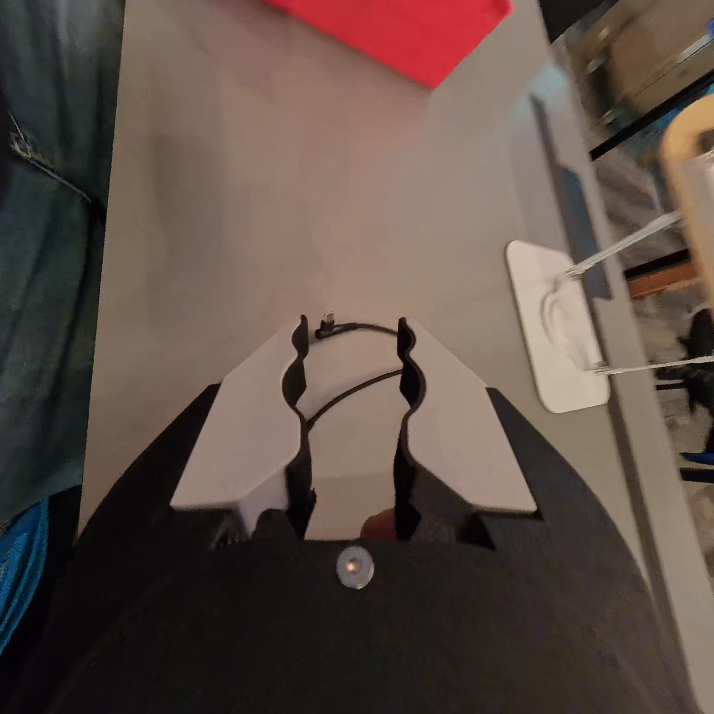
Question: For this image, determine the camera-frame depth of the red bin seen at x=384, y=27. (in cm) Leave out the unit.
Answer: 32.0

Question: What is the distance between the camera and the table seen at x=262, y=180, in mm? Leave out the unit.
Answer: 251

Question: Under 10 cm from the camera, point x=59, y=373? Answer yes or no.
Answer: No

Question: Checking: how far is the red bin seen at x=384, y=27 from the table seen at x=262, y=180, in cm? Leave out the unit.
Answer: 23.7

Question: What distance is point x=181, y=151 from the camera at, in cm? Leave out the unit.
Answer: 22.2

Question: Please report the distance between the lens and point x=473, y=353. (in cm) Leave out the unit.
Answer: 33.4

